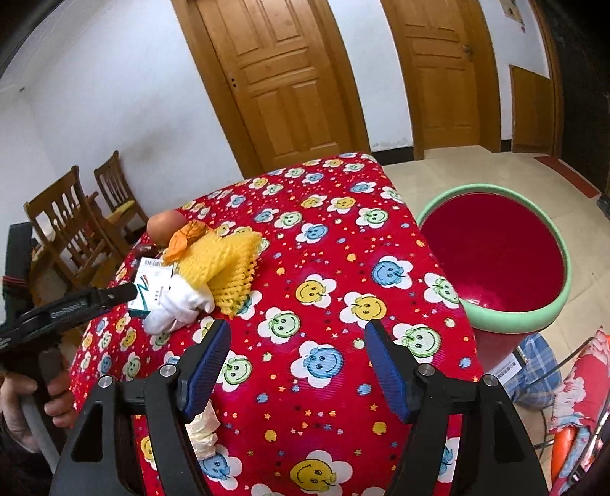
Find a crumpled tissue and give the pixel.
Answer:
(204, 427)

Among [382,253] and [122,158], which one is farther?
[122,158]

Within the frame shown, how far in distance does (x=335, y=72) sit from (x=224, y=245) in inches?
69.17

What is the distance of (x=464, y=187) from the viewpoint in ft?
0.942

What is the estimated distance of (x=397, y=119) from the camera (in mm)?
1365

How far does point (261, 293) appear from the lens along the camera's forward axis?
23.3cm

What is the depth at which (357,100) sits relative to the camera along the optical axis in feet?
4.253

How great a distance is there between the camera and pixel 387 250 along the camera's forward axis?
0.727 feet

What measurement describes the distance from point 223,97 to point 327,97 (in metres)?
0.772

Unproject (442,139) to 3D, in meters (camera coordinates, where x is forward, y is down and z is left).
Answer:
(1.600, -1.076, -1.259)

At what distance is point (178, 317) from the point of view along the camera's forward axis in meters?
0.212

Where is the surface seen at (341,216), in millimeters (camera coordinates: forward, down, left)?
(286, -55, -51)

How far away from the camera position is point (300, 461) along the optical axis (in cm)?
11.3

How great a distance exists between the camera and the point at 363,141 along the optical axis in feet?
4.954

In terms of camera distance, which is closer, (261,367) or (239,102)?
(261,367)

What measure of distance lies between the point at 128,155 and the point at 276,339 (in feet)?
6.906

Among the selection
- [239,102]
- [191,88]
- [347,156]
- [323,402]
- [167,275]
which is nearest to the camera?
[323,402]

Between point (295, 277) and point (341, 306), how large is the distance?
6.1 centimetres
